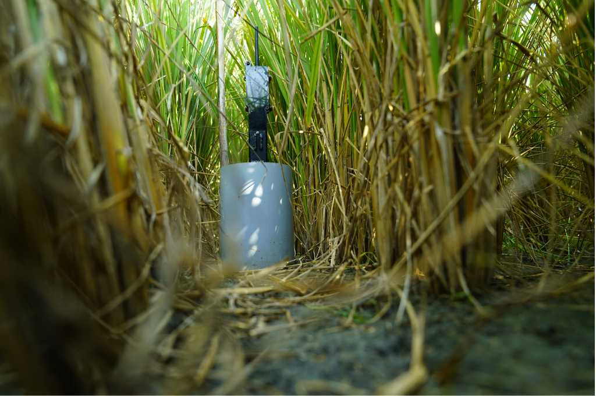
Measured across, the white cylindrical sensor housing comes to 14 centimetres.
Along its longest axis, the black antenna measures 9 centimetres.
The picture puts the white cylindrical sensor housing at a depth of 87 centimetres.
